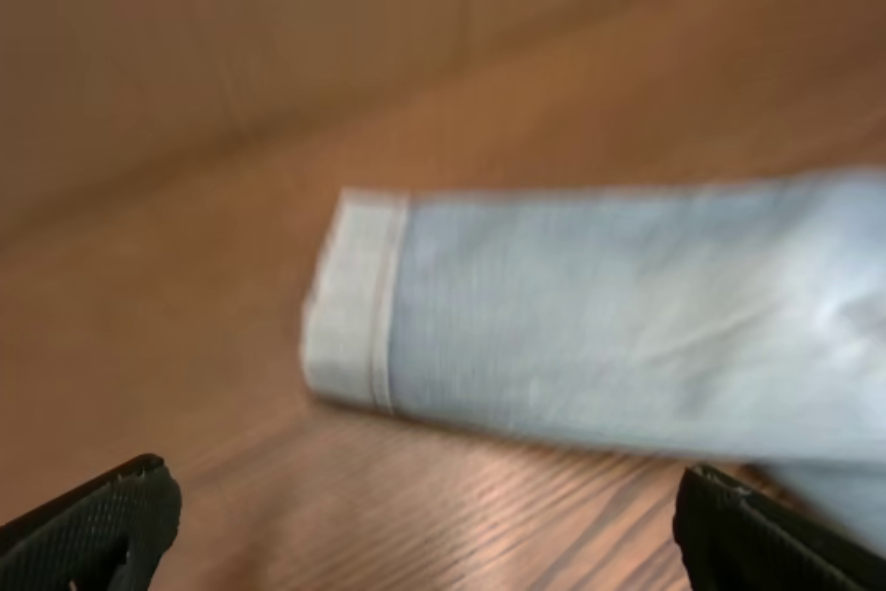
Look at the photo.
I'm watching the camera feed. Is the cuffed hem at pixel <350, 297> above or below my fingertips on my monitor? Above.
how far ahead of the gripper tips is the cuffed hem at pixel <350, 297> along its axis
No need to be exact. 13 cm.
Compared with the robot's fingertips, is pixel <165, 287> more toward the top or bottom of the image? Top.
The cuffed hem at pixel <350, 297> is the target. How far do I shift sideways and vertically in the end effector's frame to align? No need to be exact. Left 3 cm / down 3 cm.
